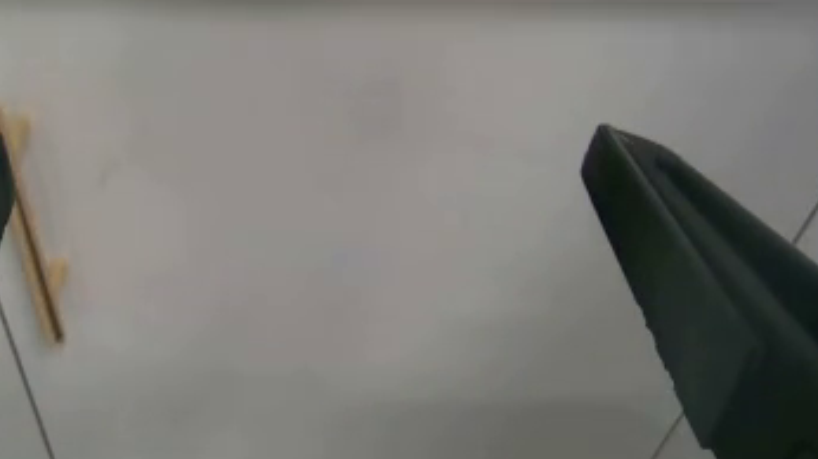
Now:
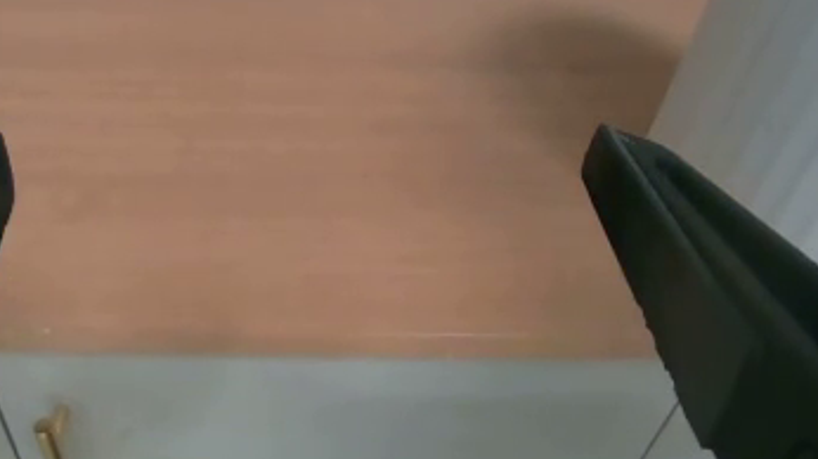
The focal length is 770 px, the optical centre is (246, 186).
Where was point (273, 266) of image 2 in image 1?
out of view
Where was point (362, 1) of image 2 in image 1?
out of view
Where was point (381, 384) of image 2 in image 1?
[478, 16]
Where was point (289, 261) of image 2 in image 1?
out of view
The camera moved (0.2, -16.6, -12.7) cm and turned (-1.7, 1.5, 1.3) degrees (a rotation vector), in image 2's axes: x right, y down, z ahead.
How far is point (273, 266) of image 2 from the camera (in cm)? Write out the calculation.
Same point in image 1: out of view, so can't triangulate
Depth by eye ≈ 38.1 cm
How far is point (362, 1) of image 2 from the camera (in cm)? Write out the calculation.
Same point in image 1: out of view, so can't triangulate
Depth by eye ≈ 59.1 cm
